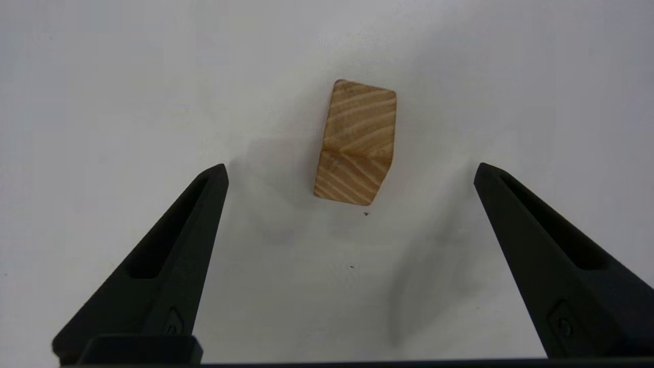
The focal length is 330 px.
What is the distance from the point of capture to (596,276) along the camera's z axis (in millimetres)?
73

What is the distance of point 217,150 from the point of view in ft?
0.45

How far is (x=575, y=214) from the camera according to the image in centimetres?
14.1

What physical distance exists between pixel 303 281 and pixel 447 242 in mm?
67

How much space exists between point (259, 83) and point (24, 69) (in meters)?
0.09

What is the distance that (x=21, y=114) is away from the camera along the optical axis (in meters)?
0.13

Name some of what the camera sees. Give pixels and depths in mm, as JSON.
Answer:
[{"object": "triangular building block", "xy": [357, 143], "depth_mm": 114}]

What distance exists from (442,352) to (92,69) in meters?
0.20

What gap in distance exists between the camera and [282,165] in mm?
138

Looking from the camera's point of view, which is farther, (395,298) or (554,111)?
(395,298)

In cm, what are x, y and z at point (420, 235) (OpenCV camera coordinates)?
(3.9, 2.1, 14.5)

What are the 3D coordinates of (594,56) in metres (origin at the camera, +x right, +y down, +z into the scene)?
(0.101, -0.051, 0.126)

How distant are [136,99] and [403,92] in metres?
0.11

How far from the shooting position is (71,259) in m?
0.15

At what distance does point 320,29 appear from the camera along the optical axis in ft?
0.41

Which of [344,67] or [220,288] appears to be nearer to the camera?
[344,67]

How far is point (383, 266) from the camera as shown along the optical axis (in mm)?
148

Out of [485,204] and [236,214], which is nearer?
[485,204]
